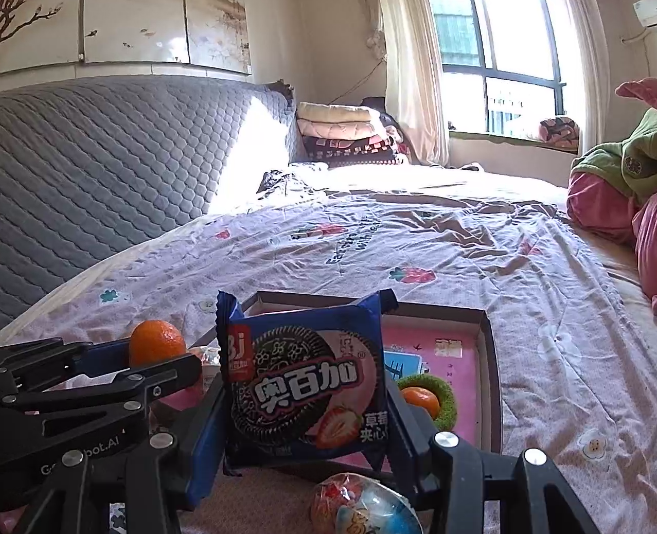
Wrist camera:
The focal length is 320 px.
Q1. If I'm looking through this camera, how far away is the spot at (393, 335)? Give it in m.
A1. Somewhere near 0.359 meters.

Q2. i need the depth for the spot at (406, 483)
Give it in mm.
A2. Roughly 67 millimeters.

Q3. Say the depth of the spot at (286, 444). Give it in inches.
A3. The camera is 3.5 inches from the spot at (286, 444).

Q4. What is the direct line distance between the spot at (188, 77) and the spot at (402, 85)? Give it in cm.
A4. ~183.7 centimeters

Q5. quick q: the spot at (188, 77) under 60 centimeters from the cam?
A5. No.

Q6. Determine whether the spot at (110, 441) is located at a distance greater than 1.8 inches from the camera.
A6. Yes.

